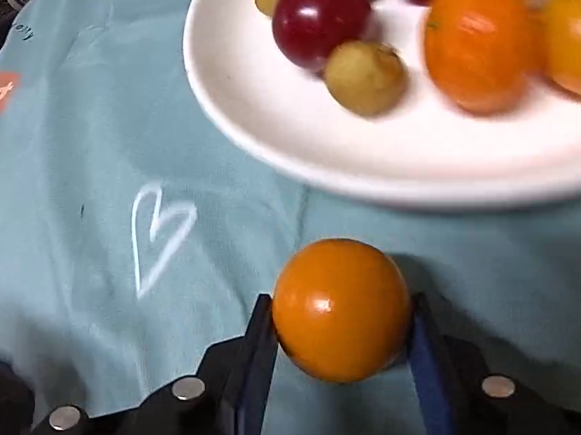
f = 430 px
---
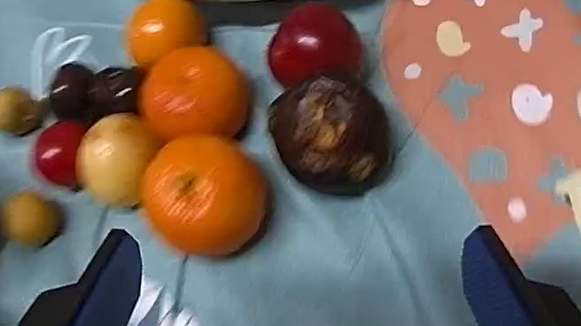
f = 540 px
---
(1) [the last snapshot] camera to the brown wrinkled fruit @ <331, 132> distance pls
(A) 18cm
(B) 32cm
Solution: (A) 18cm
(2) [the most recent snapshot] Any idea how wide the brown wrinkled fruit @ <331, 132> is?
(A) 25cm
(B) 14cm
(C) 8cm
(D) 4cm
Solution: (D) 4cm
